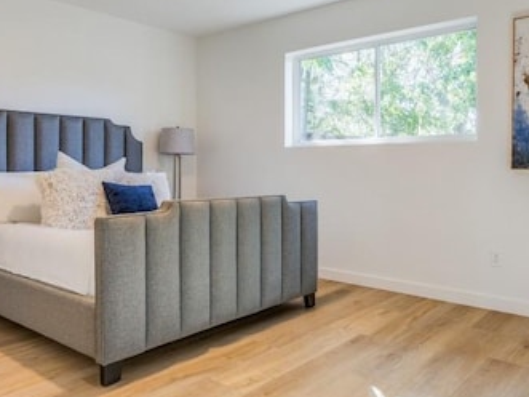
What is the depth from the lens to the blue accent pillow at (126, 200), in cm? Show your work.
Edges: (105, 198), (155, 194)
Actual span parallel to the image plane ≈ 34.6 cm
Span in the image = √((155 - 105)² + (198 - 194)²) = 50 px
Focal length ≈ 480 px
Depth = focal length · actual span / span in the image = 480 · 34.6 / 50 = 332.2 cm
